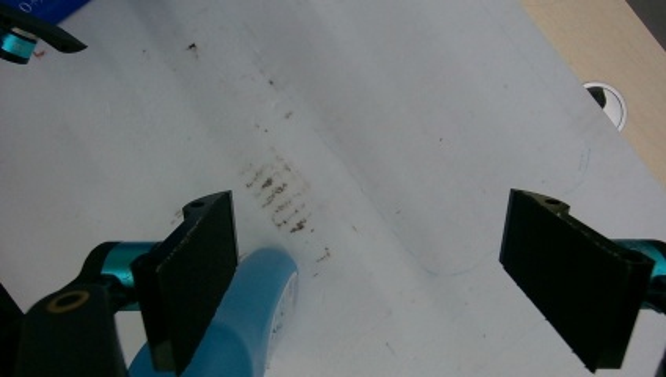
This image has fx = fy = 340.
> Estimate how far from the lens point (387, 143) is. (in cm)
29.1 cm
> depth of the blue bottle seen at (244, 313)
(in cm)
15.7 cm
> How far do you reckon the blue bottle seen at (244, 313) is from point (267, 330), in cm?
2.0 cm
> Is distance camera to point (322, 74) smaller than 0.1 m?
no
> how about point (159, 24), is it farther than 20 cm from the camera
yes
